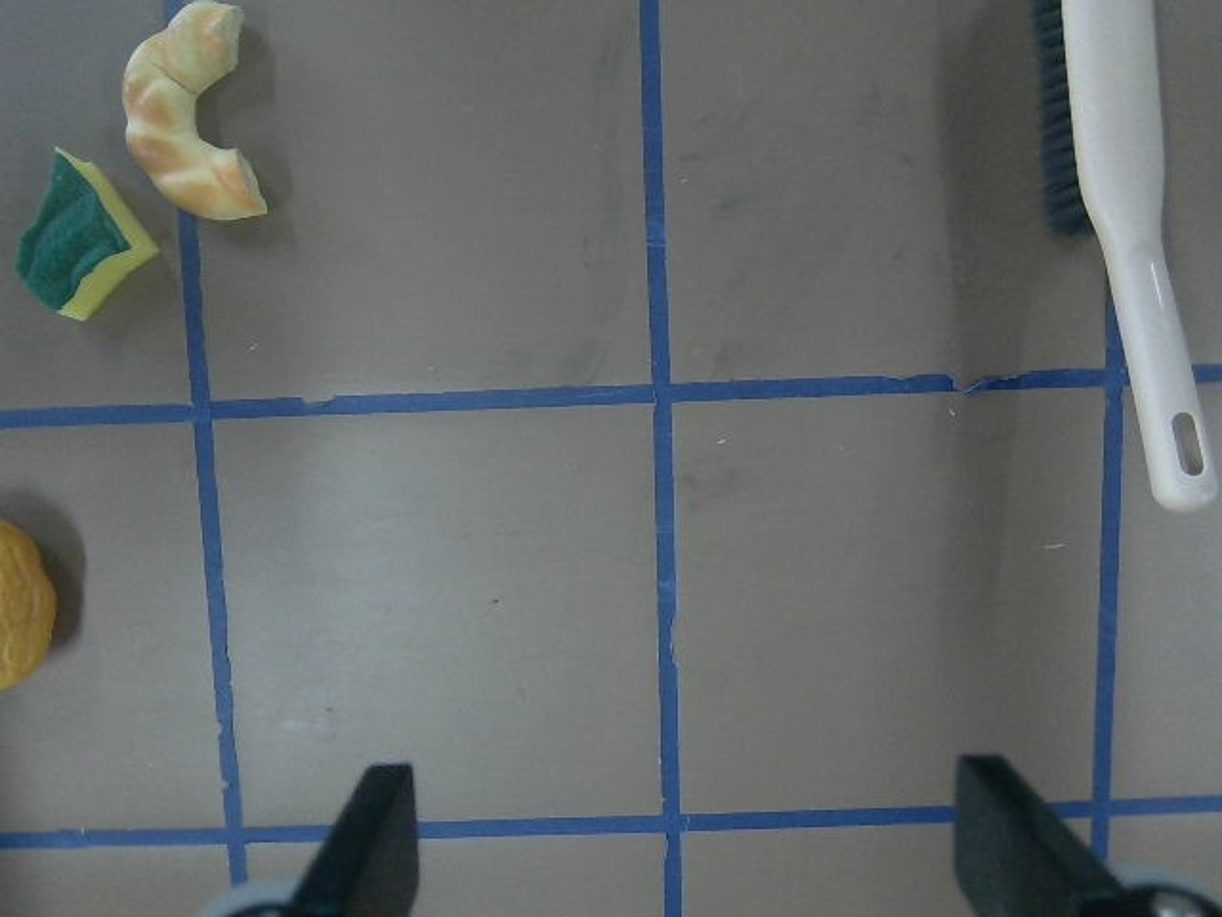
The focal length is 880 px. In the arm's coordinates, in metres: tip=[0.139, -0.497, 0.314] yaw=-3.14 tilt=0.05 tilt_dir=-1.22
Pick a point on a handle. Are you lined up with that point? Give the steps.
Handle: at (1177, 453)
Where the gripper would land: (650, 540)
Gap right in the picture: about 0.230 m
Gap up in the picture: about 0.048 m
Picture right, in the arm's axes = (cos(yaw), sin(yaw)) = (cos(-3.14), sin(-3.14)) = (-1.000, -0.002)
Picture up, in the arm's axes = (-sin(yaw), cos(yaw)) = (0.002, -1.000)
Move = gap right * picture right + gap up * picture up = 0.230 * (-1.000, -0.002) + 0.048 * (0.002, -1.000) = (-0.230, -0.048) m
Target = tip + move = (0.139, -0.497) + (-0.230, -0.048) = (-0.091, -0.545) m
Distance to move = sqrt((-0.230)^2 + (-0.048)^2) = 0.235 m
Lined up (within 0.02 m)? 0.235 >= 0.02, so no
